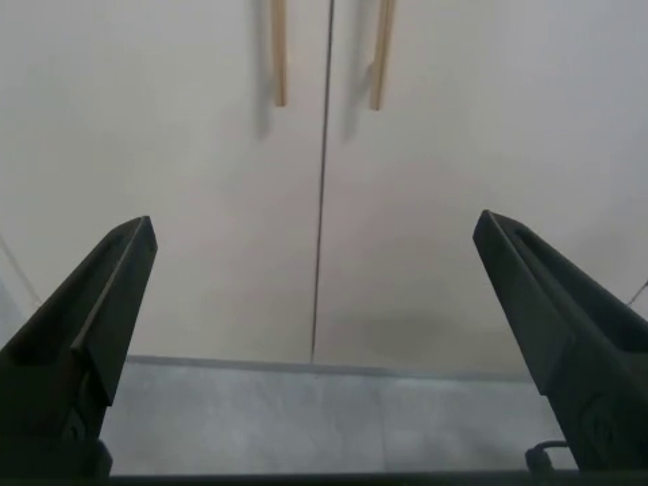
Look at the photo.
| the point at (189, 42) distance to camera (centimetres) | 35.9 |
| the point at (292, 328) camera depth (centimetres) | 66.1 |
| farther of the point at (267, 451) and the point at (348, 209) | point at (267, 451) |
